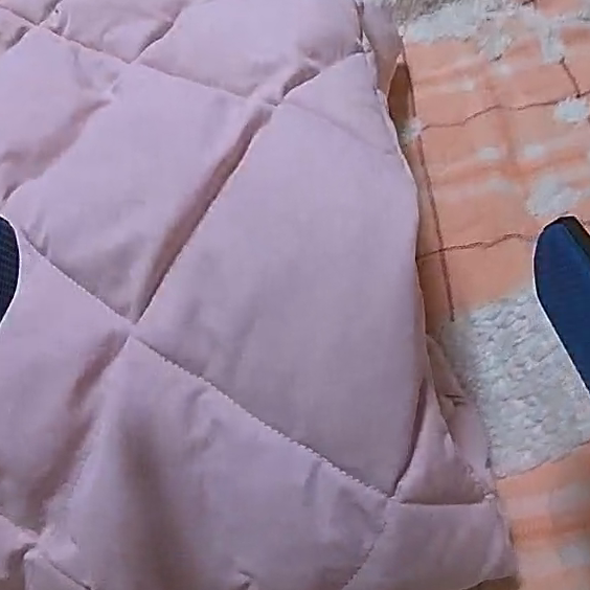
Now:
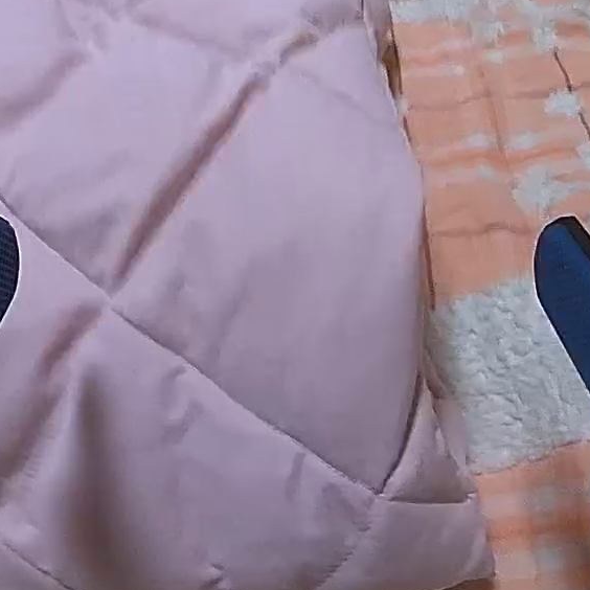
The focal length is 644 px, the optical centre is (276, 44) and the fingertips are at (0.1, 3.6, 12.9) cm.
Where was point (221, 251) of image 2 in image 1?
[232, 277]
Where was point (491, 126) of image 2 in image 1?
[501, 138]
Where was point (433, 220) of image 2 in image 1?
[448, 234]
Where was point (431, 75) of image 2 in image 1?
[443, 93]
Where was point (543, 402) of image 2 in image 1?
[561, 403]
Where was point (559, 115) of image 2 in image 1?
[568, 122]
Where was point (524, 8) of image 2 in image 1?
[530, 19]
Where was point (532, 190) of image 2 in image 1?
[545, 199]
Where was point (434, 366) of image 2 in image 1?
[454, 375]
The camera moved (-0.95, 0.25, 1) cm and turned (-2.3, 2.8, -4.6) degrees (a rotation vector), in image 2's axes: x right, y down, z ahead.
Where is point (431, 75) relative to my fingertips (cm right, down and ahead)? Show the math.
Same point in image 1: (443, 93)
Lens distortion: small
With the camera's turn undone = (443, 93) rotated by (2.3, -2.8, 4.6) degrees = (406, 78)
Parallax in x = 406 - 431 = -25 px
Pixels from centre = 406 - 276 = 130 px
Depth = (focal length × move right - pixels from centre × move ahead) / parallax = (644 × (-0.95) - 130 × 1) / (-25) = (-611.8 - 130) / (-25) = -741.8 / (-25) = 29.7 cm
Right of the camera ≈ 7.3 cm
Down from the camera ≈ 1.5 cm
From the fingertips = (right, down, depth) - fingertips = (7.3, 1.5, 29.7) - (0.1, 3.6, 12.9) = (7.2, -2.1, 16.8) cm
Between the fingers? no
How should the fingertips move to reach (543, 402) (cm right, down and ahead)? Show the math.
Same point in image 1: (561, 403)
Lens distortion: significant, but it mostly cancels in the depth
With the camera's turn undone = (561, 403) rotated by (2.3, -2.8, 4.6) degrees = (491, 383)
Parallax in x = 491 - 543 = -52 px
Pixels from centre = 491 - 276 = 215 px
Depth = (focal length × move right - pixels from centre × move ahead) / parallax = (644 × (-0.95) - 215 × 1) / (-52) = (-611.8 - 215) / (-52) = -826.8 / (-52) = 15.9 cm
Right of the camera ≈ 8.0 cm
Down from the camera ≈ 10.7 cm
From the fingertips = (right, down, depth) - fingertips = (8.0, 10.7, 15.9) - (0.1, 3.6, 12.9) = (7.9, 7.1, 3.0) cm
Between the fingers? no
